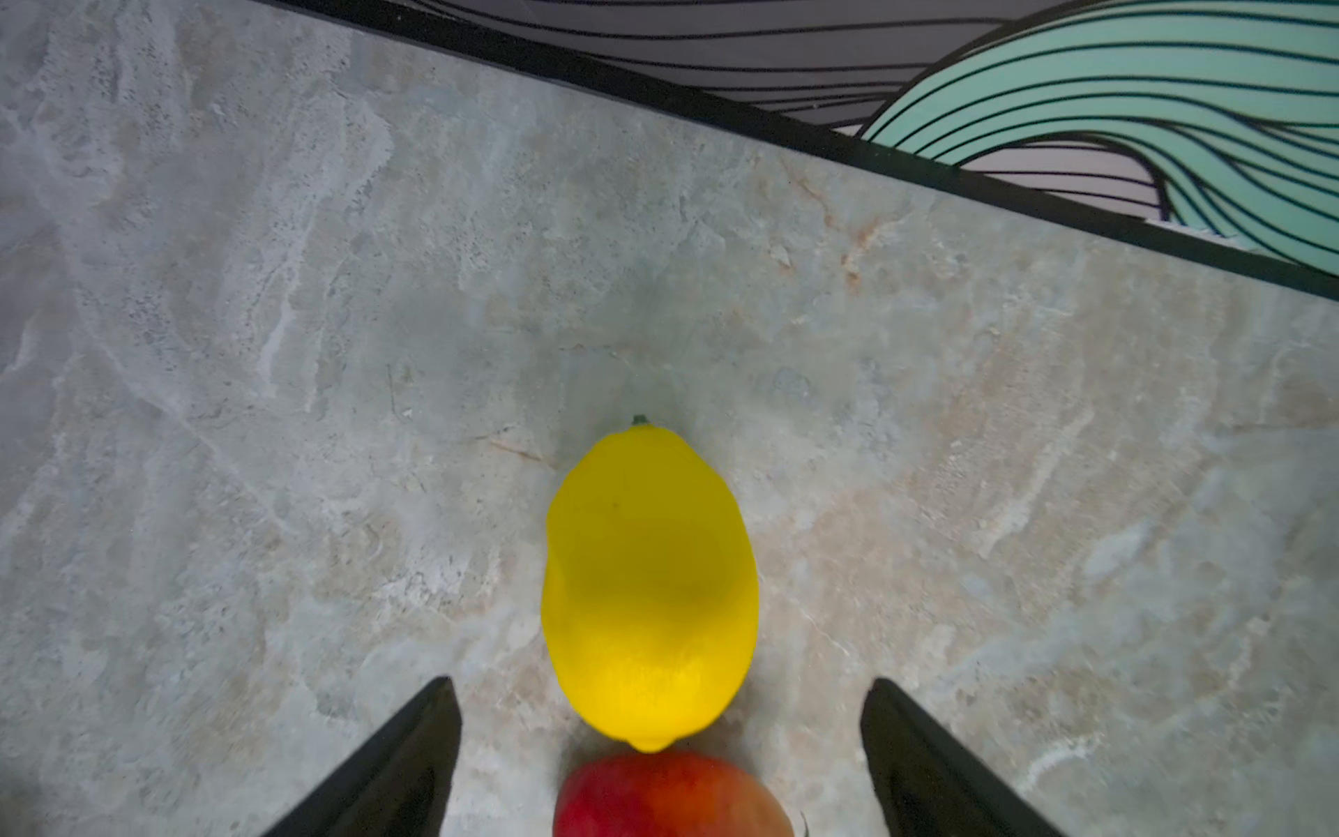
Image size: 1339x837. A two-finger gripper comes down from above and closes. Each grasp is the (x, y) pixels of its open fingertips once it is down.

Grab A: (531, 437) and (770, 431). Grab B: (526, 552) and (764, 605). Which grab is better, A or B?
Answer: B

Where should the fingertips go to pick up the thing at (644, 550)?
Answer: [[513, 573], [775, 578]]

